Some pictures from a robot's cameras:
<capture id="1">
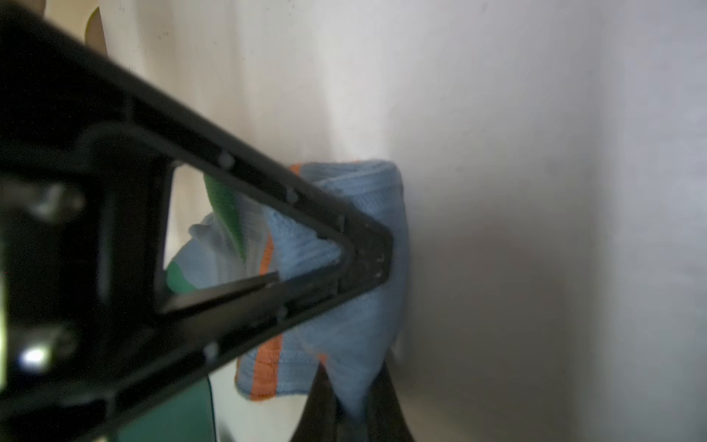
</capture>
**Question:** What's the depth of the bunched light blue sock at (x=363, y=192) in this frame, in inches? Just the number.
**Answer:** 2.8

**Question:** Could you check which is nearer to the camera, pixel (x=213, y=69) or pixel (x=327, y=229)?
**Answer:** pixel (x=327, y=229)

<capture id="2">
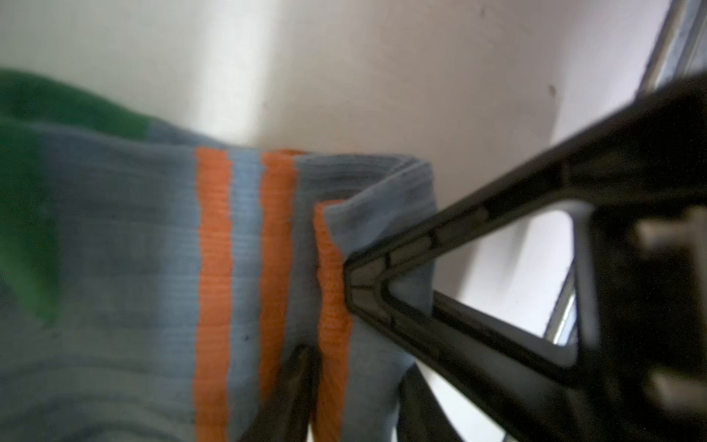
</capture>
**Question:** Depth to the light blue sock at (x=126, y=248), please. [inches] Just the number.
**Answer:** 2.8

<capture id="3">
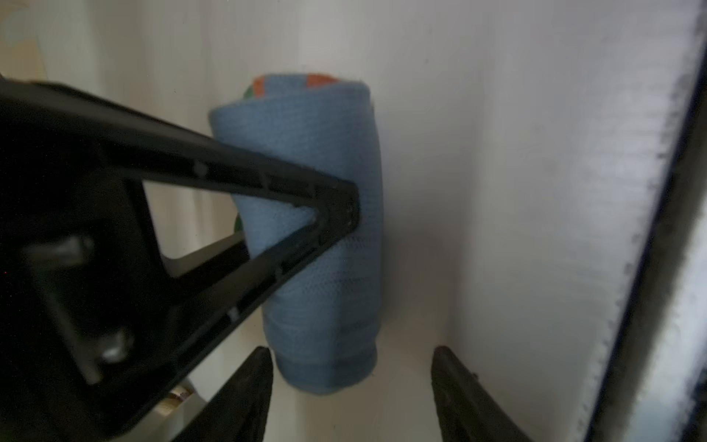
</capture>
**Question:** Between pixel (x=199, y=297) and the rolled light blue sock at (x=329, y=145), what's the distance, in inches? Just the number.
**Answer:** 2.3

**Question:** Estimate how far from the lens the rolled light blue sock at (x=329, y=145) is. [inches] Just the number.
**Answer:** 3.3

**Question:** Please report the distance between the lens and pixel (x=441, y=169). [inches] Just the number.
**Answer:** 3.5

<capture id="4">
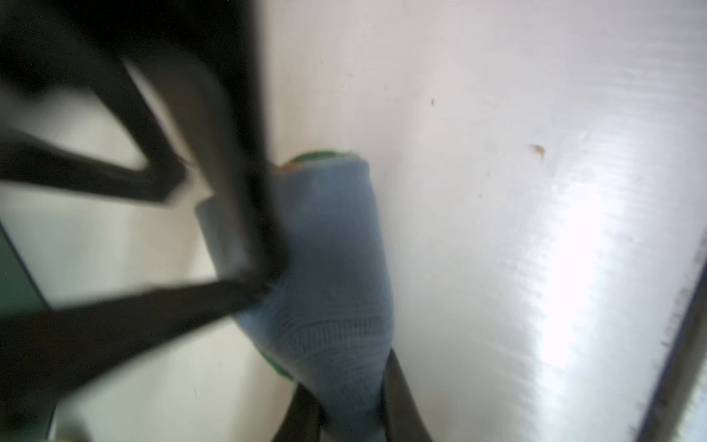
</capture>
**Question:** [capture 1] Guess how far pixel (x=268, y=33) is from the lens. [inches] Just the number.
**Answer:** 4.5

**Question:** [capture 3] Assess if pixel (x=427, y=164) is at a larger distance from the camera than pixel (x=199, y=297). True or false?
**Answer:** True.

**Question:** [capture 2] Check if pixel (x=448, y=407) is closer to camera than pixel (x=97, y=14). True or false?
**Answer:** False.

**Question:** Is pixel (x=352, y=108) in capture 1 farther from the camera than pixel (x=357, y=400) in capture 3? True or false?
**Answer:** False.

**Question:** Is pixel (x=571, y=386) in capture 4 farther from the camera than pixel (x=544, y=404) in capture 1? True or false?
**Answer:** True.

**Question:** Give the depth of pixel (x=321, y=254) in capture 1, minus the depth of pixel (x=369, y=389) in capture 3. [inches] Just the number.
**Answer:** -2.3

